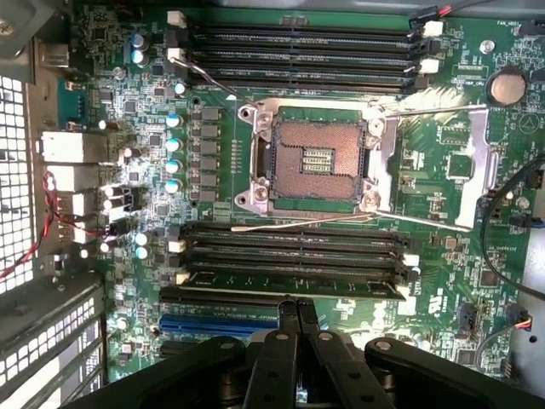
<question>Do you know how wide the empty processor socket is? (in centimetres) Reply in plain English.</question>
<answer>The empty processor socket: about 5.7 centimetres.</answer>
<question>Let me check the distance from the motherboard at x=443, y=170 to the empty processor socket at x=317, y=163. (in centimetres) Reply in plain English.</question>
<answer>About 8.1 centimetres.</answer>
